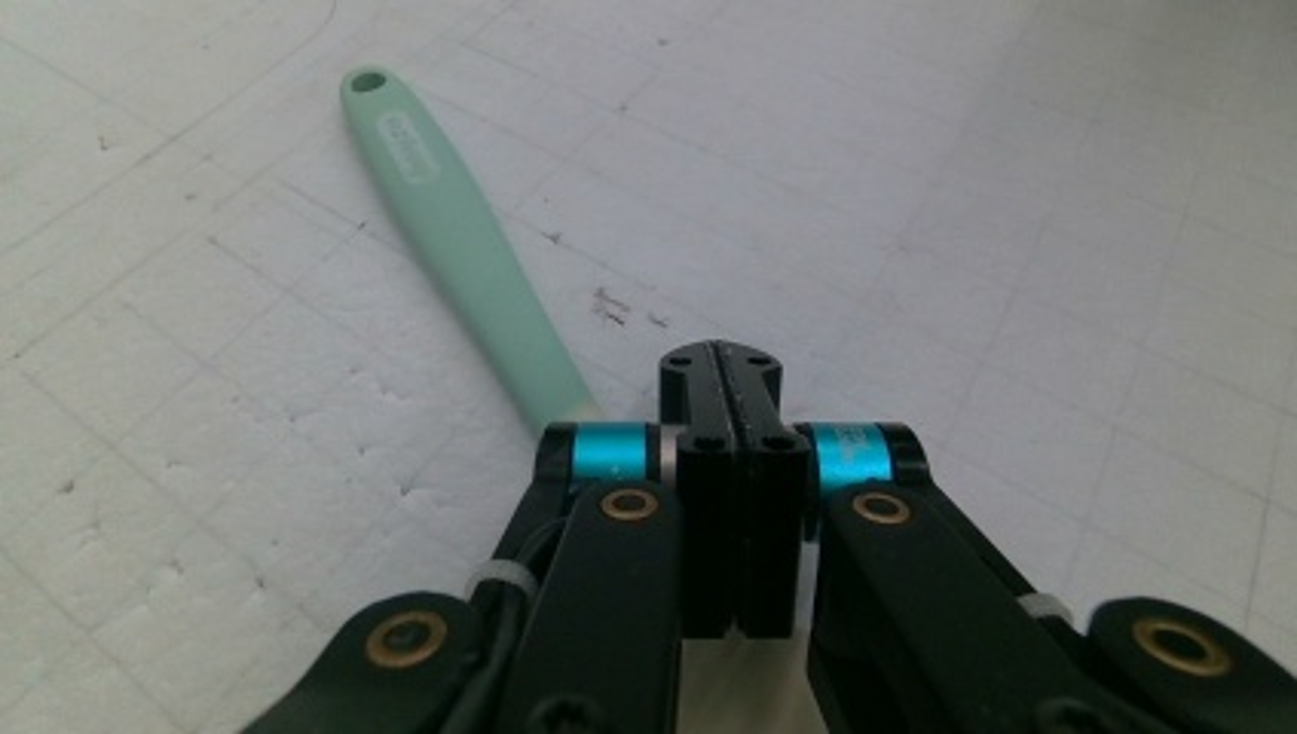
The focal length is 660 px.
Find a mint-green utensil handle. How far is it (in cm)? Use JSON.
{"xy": [435, 197], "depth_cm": 13.5}
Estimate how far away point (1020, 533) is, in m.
0.104
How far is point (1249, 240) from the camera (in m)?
0.136
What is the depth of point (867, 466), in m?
0.077
